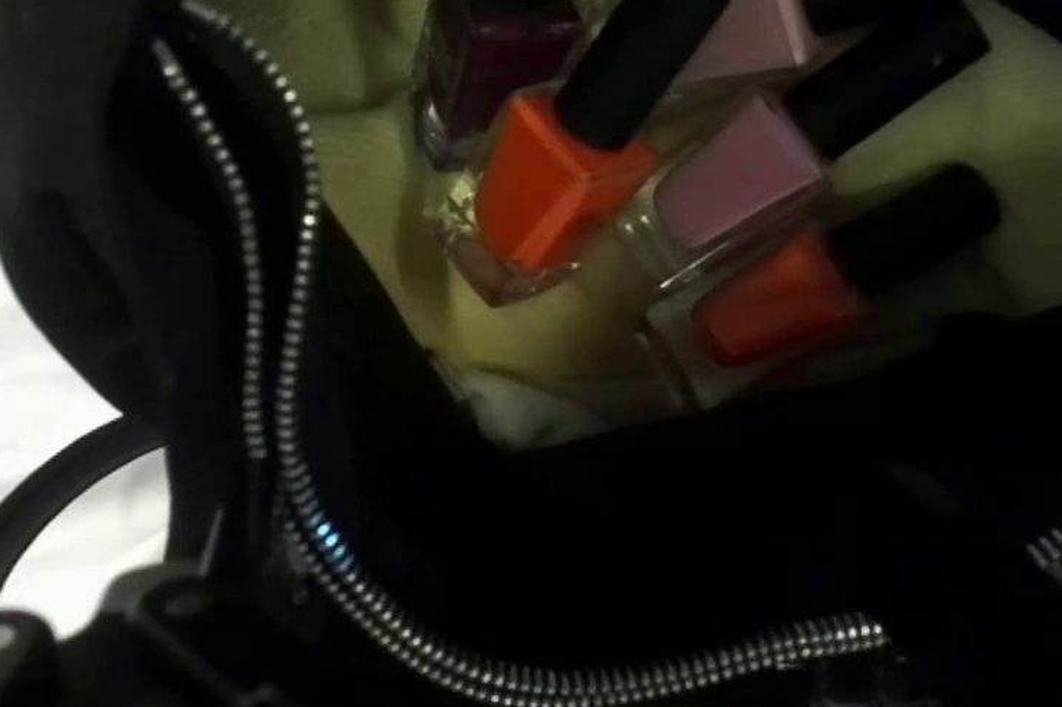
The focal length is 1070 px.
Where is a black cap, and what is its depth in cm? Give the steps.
Location: (675, 0)
Edges: (603, 25), (675, 75)
Apparent span = sqrt((675 - 603)^2 + (75 - 25)^2) = 88 px
Physical span: about 1.7 cm
Depth = focal length * physical span / apparent span = 1070 * 1.7 / 88 = 20.7 cm
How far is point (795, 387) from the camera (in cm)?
24.3
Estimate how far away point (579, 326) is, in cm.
26.1
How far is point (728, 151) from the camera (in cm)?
23.0
